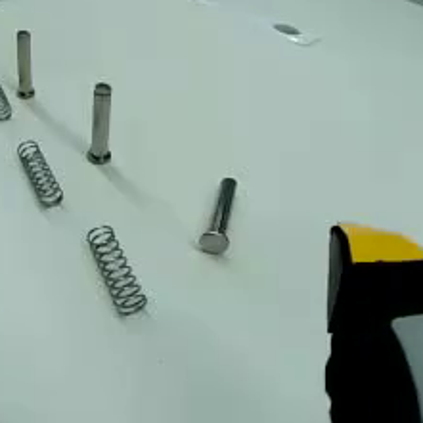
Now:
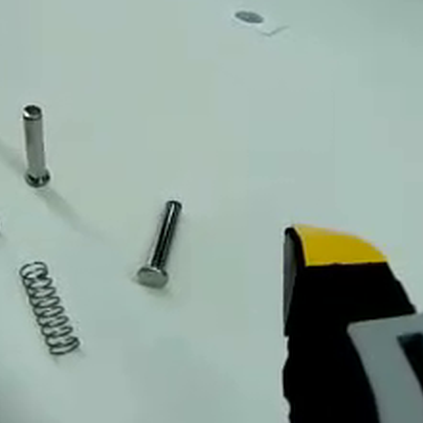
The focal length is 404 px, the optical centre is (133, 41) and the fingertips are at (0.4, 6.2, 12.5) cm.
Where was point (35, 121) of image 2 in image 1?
[104, 98]
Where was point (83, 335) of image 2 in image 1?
[148, 297]
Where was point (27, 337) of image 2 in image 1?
[94, 298]
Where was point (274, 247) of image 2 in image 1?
[321, 245]
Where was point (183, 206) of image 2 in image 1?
[238, 183]
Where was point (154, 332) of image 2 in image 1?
[214, 295]
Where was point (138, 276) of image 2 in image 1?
[200, 242]
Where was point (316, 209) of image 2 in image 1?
[357, 198]
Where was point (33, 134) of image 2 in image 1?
[101, 112]
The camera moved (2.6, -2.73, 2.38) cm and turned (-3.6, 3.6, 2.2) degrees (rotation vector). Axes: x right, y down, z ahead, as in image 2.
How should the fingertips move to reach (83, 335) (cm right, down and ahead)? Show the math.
Match in image 1: (148, 297)
Lens distortion: too large to triangulate
Estimated depth ≈ 16.0 cm
Right of the camera ≈ -2.5 cm
Down from the camera ≈ 14.6 cm
From the fingertips = (right, down, depth) − fingertips = (-2.5, 14.6, 16.0) − (0.4, 6.2, 12.5) = (-2.9, 8.4, 3.5) cm
Between the fingers? no
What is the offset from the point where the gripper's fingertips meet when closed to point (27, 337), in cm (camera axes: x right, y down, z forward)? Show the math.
Match in image 1: (94, 298)
Lens distortion: too large to triangulate
Estimated depth ≈ 15.5 cm
Right of the camera ≈ -5.2 cm
Down from the camera ≈ 14.7 cm
From the fingertips = (right, down, depth) − fingertips = (-5.2, 14.7, 15.5) − (0.4, 6.2, 12.5) = (-5.6, 8.5, 3.0) cm
Between the fingers? no
